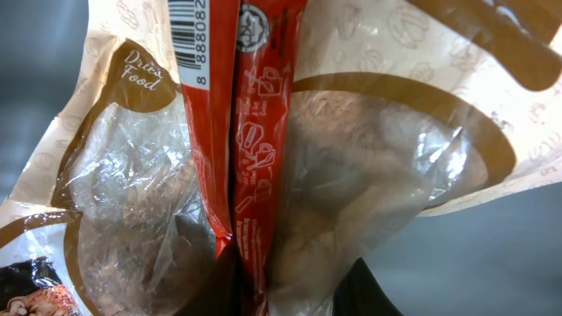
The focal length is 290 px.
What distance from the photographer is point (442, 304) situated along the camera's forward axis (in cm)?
11.5

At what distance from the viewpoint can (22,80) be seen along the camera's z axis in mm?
136

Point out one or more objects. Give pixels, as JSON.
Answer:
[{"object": "snack bag", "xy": [369, 202]}]

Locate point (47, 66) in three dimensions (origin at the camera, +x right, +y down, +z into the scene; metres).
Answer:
(-0.109, -0.043, 0.131)

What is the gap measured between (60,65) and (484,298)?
0.680 feet

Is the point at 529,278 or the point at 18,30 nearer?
the point at 529,278

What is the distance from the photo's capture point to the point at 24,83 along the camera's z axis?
136mm

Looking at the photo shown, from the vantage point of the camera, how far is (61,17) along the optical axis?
12.1 centimetres

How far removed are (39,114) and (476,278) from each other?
210mm

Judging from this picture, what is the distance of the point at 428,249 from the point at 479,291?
2.8 cm

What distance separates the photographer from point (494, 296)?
4.33 inches

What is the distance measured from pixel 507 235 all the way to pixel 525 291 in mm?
26

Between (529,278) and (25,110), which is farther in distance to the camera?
(25,110)

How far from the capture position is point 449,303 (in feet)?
0.374

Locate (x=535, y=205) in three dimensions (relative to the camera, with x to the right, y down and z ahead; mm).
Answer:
(86, 16, 96)

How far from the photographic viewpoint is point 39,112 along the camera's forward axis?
14.1cm

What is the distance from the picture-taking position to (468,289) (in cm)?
11.1
